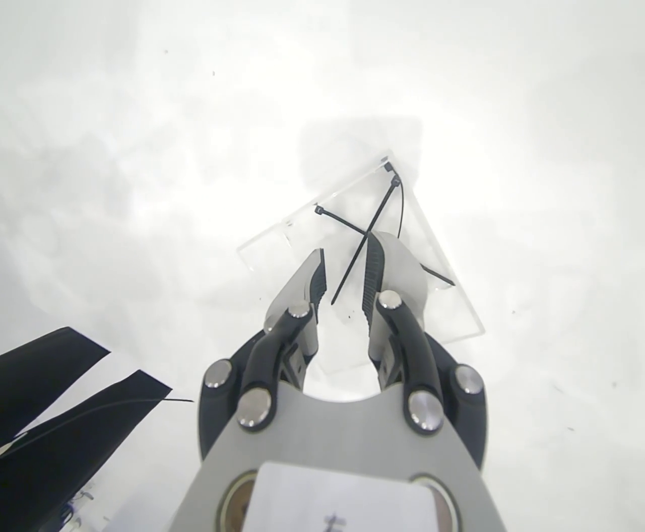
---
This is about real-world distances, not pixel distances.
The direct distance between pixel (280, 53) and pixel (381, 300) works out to 5.4 inches.
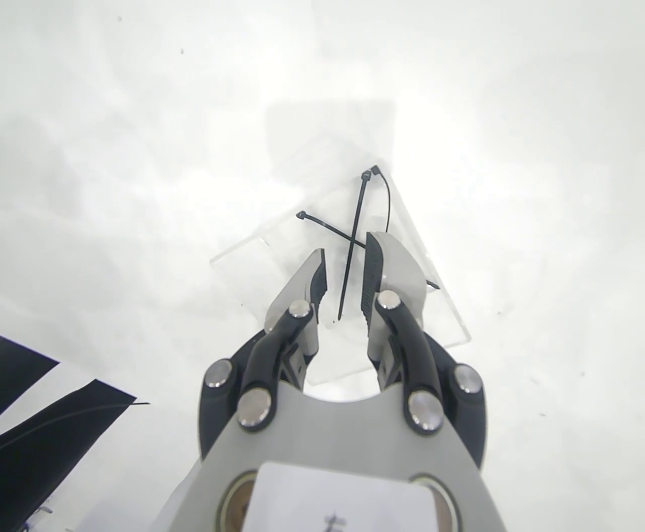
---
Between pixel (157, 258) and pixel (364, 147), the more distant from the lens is pixel (157, 258).
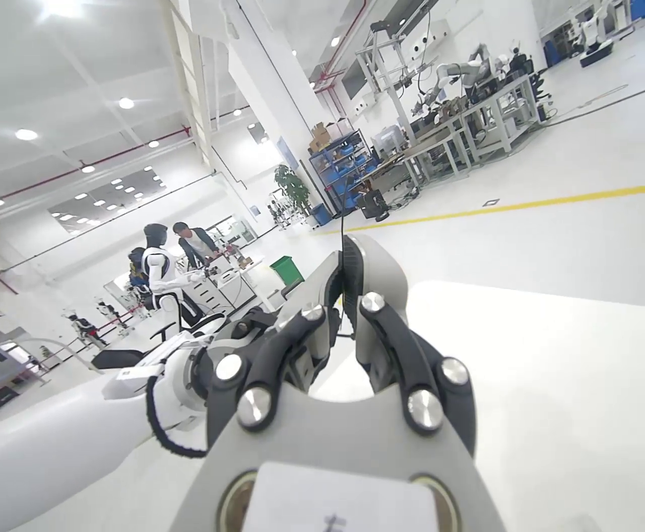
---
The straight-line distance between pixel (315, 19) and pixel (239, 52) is 83.6 inches.
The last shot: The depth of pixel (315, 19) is 181.5 inches.
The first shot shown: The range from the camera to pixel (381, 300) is 3.3 inches.
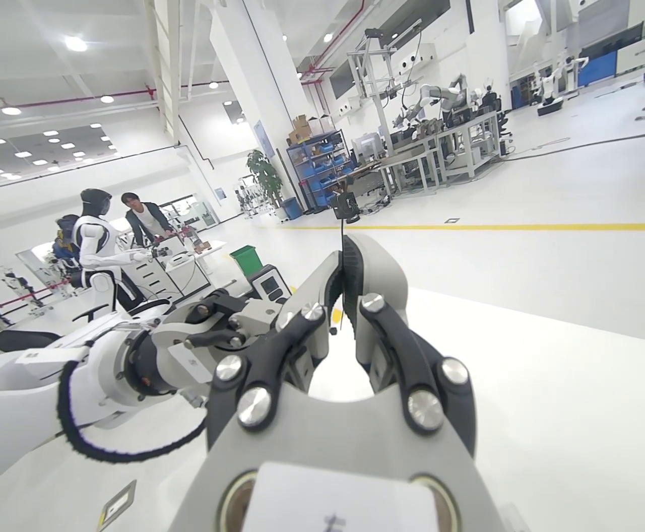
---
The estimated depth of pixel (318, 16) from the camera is 187.1 inches.
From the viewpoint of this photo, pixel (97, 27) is 137.4 inches away.
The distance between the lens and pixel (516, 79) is 193.0 inches.
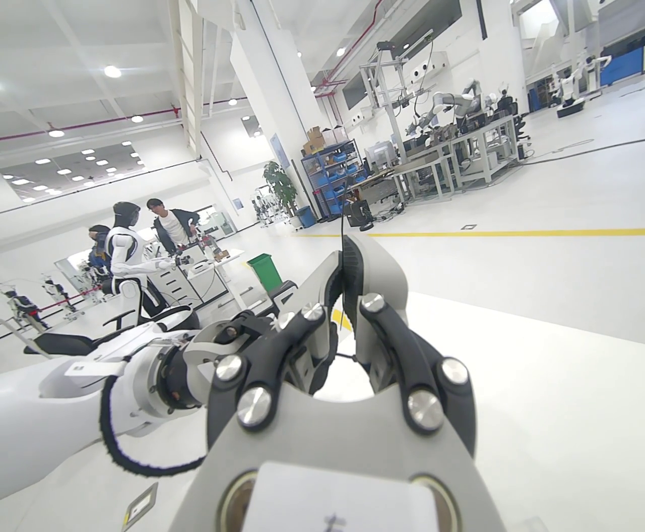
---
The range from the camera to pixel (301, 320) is 3.2 inches.
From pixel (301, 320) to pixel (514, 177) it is 159.2 inches.
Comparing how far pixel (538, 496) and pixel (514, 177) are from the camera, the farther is pixel (514, 177).
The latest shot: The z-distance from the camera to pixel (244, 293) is 115.4 inches.
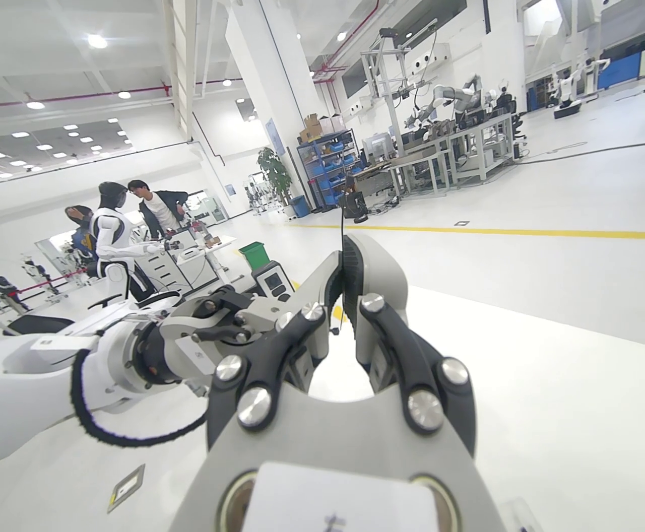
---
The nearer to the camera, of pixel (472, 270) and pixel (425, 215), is pixel (472, 270).
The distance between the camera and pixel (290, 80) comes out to 156.8 inches.
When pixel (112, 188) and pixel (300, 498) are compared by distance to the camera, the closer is pixel (300, 498).
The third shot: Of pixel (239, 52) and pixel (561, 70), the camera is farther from pixel (561, 70).
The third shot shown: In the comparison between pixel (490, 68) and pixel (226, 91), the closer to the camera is pixel (490, 68).
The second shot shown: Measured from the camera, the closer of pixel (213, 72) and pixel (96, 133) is pixel (213, 72).
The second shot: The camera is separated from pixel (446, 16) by 3.7 inches.
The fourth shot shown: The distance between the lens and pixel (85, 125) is 190.7 inches.
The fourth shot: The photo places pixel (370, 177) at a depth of 166.3 inches.
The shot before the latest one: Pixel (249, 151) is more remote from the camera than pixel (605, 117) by 97.7 inches.
